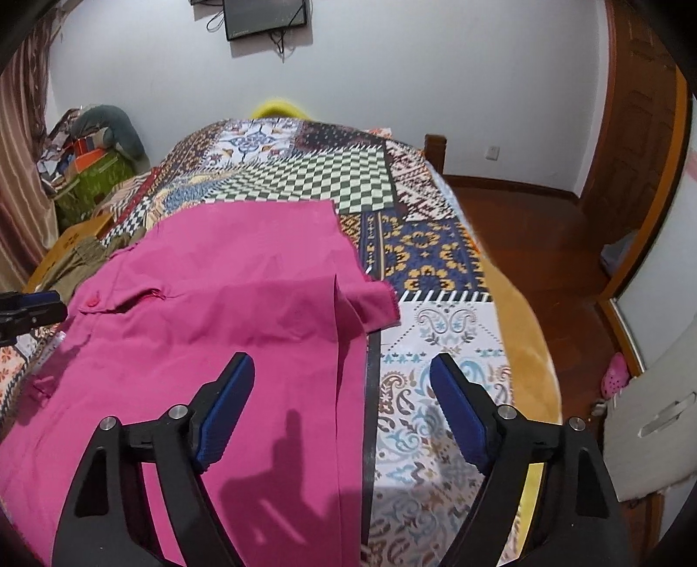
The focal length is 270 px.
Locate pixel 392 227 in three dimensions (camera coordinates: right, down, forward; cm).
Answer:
(6.0, -7.2, 30.2)

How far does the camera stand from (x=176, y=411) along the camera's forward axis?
0.068 m

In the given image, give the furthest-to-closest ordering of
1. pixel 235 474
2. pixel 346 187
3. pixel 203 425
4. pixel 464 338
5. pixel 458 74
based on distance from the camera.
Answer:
pixel 458 74 > pixel 346 187 > pixel 464 338 > pixel 235 474 > pixel 203 425

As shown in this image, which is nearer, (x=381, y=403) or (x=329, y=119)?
(x=381, y=403)

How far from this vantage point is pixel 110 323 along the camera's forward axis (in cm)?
18.0

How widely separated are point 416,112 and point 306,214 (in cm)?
127.6

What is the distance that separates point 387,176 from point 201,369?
35.4 centimetres

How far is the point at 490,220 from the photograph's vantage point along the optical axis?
1253 mm

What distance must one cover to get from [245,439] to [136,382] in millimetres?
98

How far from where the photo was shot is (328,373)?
6.74 inches

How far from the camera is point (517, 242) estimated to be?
44.74 inches

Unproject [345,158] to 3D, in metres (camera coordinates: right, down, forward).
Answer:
(0.008, -0.225, 0.425)

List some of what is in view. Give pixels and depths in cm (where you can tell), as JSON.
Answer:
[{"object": "reddish wooden floor", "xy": [544, 244], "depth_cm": 111.4}, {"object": "bed", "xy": [440, 261], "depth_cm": 23.4}, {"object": "dark screen", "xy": [264, 17]}, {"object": "striped curtain", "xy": [21, 174]}, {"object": "white wall", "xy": [392, 65], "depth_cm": 97.5}, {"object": "wooden door", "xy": [641, 130]}]

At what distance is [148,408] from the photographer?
5.28 inches

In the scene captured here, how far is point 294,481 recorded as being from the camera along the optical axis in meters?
0.123

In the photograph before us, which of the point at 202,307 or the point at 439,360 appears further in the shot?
the point at 202,307

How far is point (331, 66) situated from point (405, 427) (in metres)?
1.447

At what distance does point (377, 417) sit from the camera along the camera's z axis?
0.160 m
